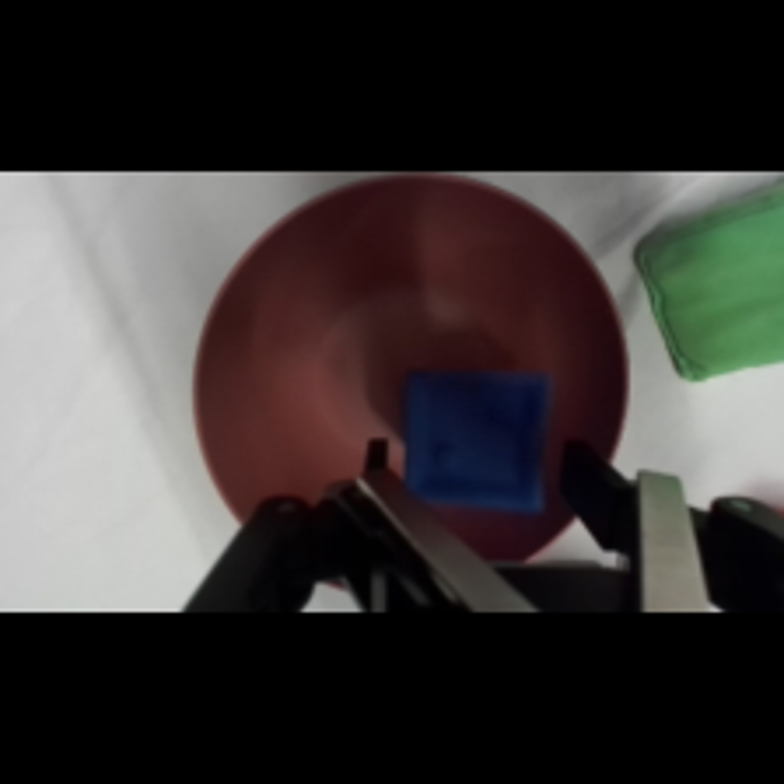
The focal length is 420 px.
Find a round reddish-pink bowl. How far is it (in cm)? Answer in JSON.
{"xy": [299, 376], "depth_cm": 21.3}
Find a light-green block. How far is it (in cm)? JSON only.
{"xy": [722, 299], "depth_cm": 20.3}
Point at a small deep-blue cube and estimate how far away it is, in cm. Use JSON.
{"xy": [477, 439], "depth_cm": 18.1}
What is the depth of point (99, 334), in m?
0.21
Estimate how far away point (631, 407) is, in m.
0.24
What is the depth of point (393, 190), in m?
0.15
